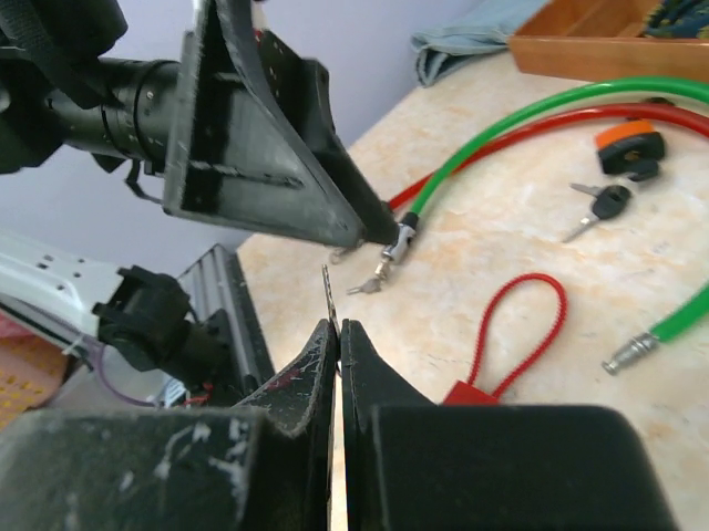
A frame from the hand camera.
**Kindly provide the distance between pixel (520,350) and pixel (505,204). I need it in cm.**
16.1 centimeters

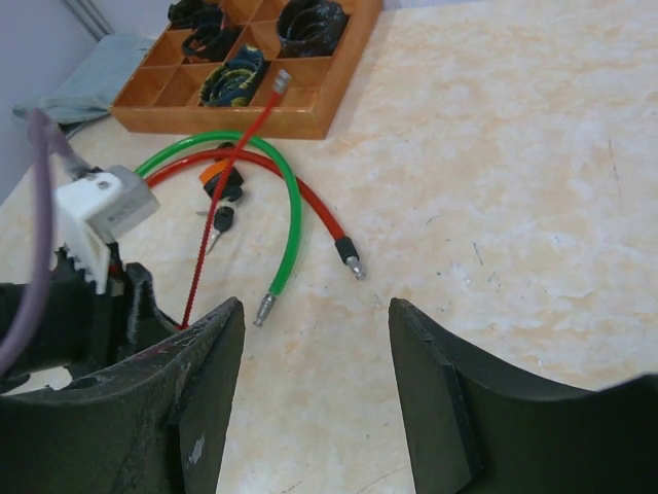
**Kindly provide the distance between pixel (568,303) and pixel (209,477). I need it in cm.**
30.8 centimeters

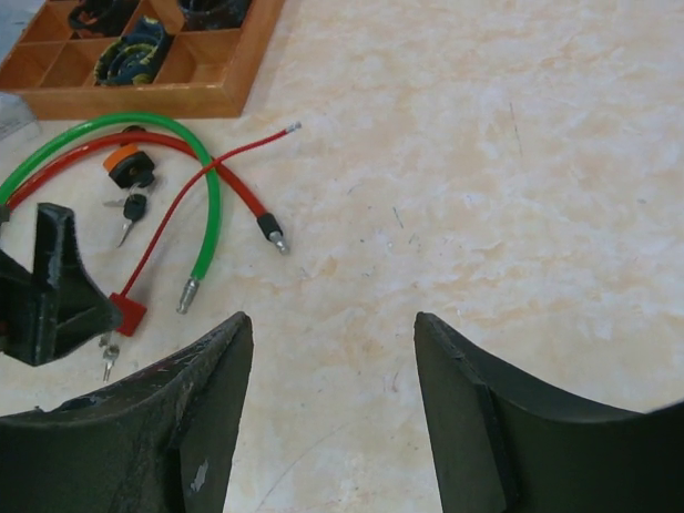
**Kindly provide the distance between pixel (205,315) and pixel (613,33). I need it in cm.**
49.5 centimeters

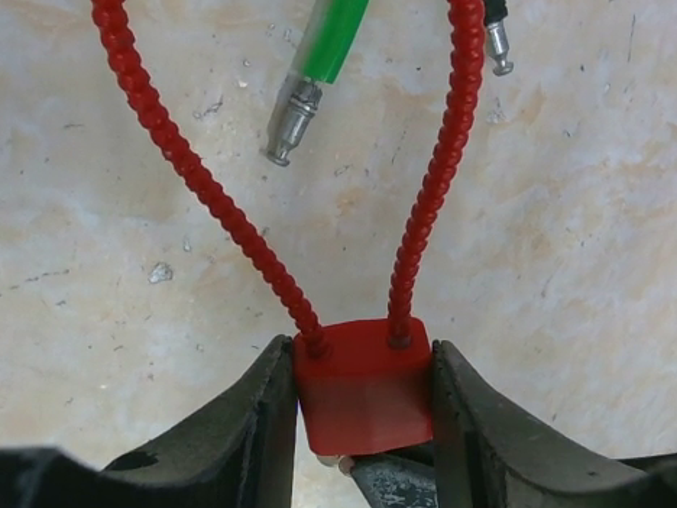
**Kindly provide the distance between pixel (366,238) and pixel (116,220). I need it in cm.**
10.9 centimeters

